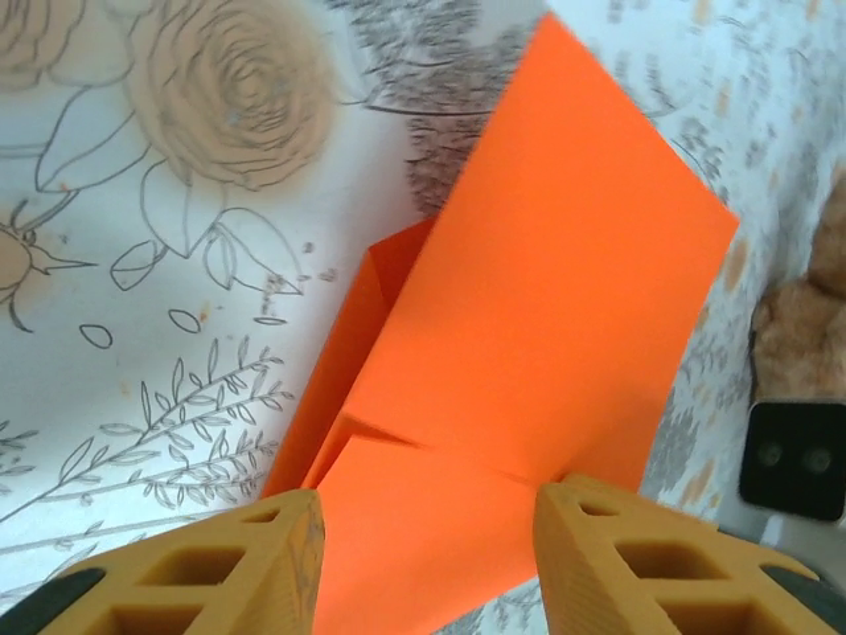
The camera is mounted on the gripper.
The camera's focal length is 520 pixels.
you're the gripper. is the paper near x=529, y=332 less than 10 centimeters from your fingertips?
Yes
